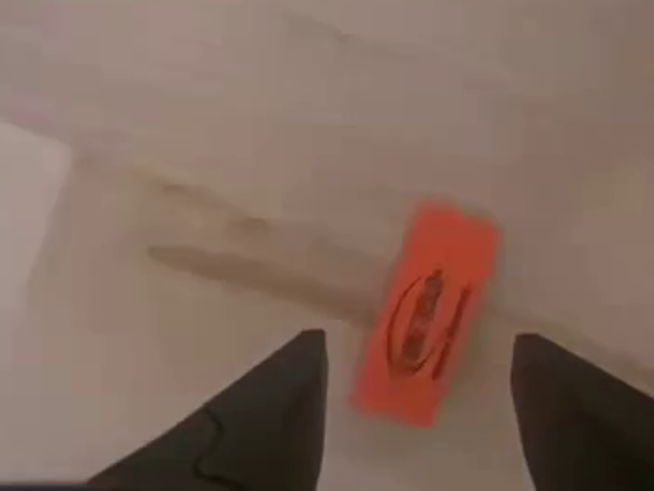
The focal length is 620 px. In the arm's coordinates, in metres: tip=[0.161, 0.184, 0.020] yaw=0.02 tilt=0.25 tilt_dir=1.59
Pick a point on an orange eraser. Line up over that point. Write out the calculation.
Orange eraser: pixel (425, 311)
Where the gripper would land: (414, 310)
Offset right in the picture ≈ 0.002 m
Offset up in the picture ≈ 0.000 m
Picture right, in the arm's axes = (cos(yaw), sin(yaw)) = (cos(0.02), sin(0.02)) = (1.000, 0.020)
Picture up, in the arm's axes = (-sin(yaw), cos(yaw)) = (-0.020, 1.000)
Move = offset right · picture right + offset up · picture up = 0.002 · (1.000, 0.020) + 0.000 · (-0.020, 1.000) = (0.002, 0.000) m
New position = tip + move = (0.161, 0.184) + (0.002, 0.000) = (0.163, 0.184) m
Distance to move = √(0.002² + 0.000²) = 0.002 m
Lined up to begin with (within 0.02 m)? 0.002 < 0.02, so yes
